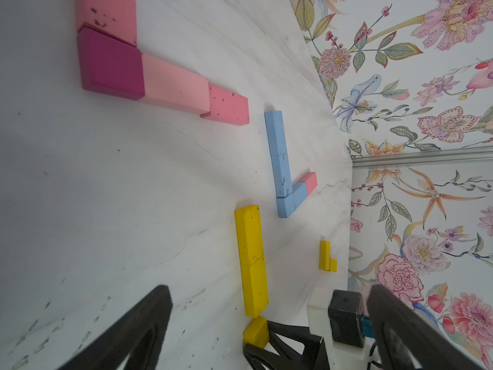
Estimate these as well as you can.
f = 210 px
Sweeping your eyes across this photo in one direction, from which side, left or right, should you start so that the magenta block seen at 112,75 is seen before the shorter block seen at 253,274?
left
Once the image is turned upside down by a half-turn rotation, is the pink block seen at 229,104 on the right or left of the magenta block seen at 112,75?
left
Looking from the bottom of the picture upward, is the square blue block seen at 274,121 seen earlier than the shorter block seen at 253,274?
no
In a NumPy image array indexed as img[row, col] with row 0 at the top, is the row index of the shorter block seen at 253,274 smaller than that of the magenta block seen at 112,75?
no
